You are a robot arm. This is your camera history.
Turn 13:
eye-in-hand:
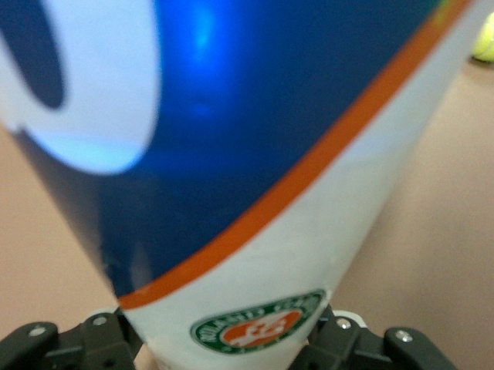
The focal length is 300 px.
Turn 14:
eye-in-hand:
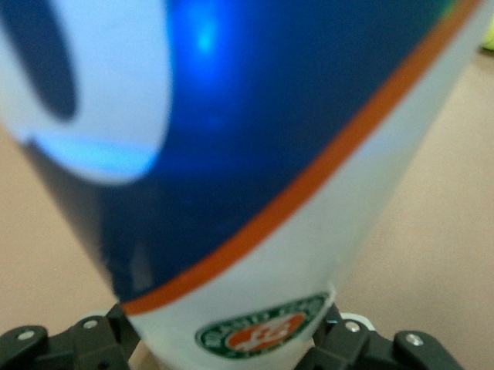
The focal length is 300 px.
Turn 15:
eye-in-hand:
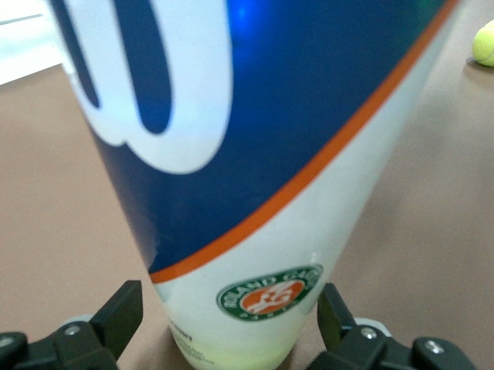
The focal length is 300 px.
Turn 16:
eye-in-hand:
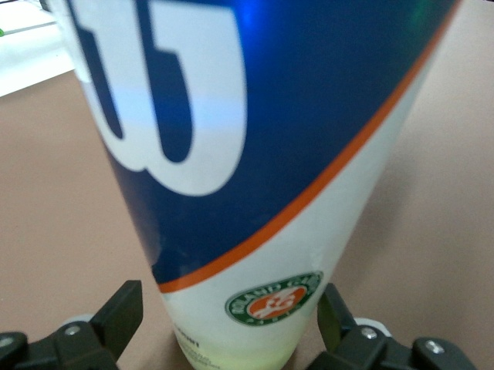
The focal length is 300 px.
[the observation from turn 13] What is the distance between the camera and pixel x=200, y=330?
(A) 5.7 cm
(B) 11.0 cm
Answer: (B)
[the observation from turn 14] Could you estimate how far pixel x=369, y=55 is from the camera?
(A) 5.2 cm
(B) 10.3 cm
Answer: (B)
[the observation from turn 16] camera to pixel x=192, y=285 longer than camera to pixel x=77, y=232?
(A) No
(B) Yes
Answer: (A)
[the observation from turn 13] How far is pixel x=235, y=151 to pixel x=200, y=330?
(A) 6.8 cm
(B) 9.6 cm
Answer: (A)
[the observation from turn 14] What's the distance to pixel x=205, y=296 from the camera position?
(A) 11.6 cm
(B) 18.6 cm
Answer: (A)
